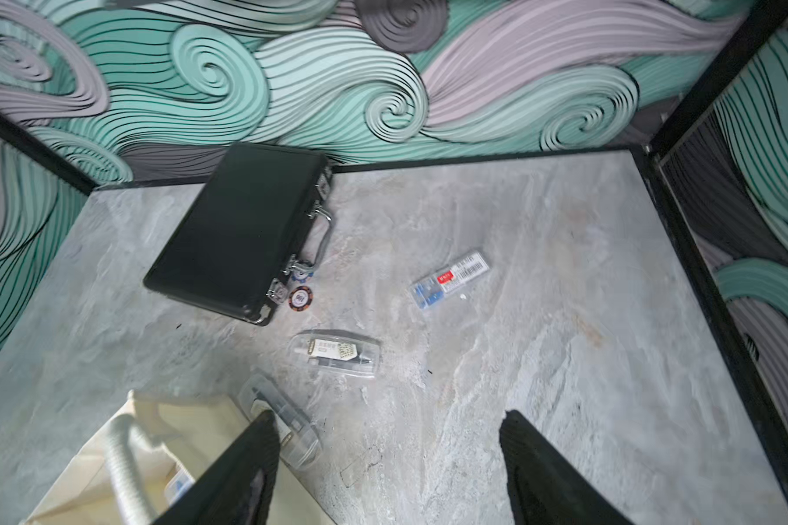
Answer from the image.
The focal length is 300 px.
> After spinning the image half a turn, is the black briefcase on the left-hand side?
no
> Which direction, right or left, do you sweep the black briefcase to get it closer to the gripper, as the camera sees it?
right
